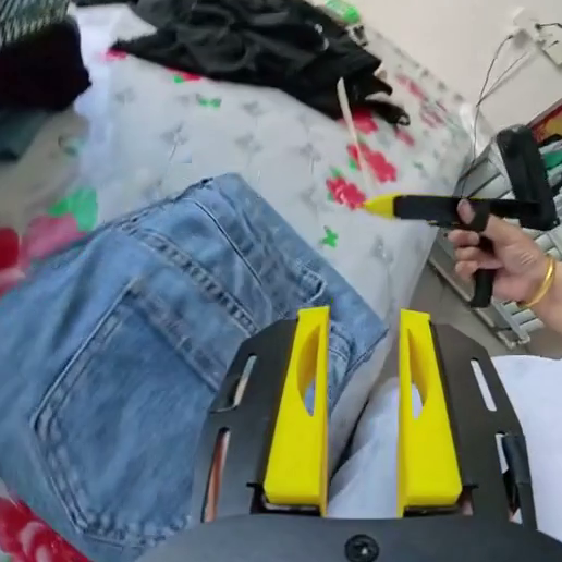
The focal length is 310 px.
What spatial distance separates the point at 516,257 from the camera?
26.4 centimetres

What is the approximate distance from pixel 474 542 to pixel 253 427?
2.29 inches

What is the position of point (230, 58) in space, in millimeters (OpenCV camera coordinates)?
(-146, -500, 612)

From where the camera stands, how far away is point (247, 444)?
7.1 centimetres

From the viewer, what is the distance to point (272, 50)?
2.105ft

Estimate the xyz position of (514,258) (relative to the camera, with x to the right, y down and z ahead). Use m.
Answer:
(0.249, -0.031, 0.266)

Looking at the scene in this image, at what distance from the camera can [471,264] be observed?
0.29 m

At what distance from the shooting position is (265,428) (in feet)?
0.24

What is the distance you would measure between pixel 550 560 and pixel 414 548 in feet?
0.09

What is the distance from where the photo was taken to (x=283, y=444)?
7.0cm

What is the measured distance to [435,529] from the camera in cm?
3.9

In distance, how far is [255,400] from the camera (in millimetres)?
83

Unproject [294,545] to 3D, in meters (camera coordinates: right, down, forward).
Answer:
(-0.001, 0.047, 0.043)

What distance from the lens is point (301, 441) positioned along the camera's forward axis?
0.07 m

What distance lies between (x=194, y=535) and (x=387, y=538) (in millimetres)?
38
